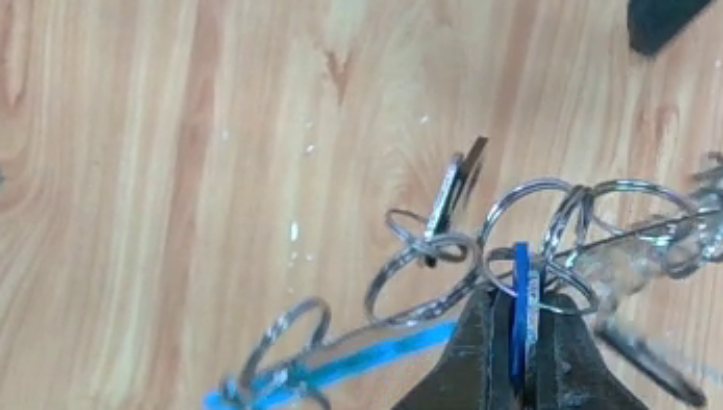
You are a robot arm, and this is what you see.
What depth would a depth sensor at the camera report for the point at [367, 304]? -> Roughly 16.3 inches
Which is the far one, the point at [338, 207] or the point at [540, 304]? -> The point at [338, 207]
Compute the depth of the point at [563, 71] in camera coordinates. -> Roughly 15.0 inches
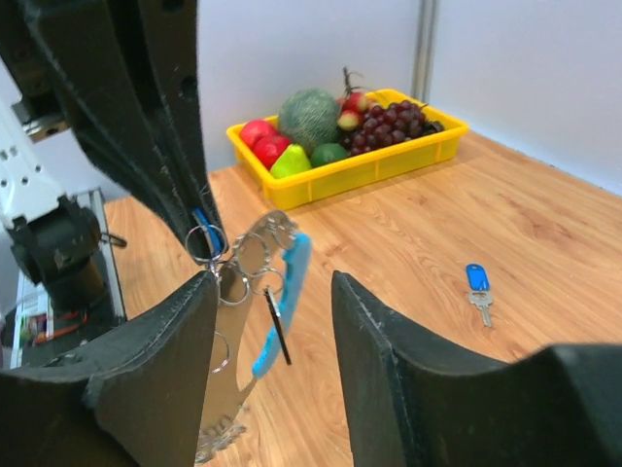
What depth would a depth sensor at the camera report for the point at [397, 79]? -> Roughly 37.3 inches
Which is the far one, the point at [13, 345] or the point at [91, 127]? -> The point at [13, 345]
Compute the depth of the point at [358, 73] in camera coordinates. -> Roughly 35.0 inches
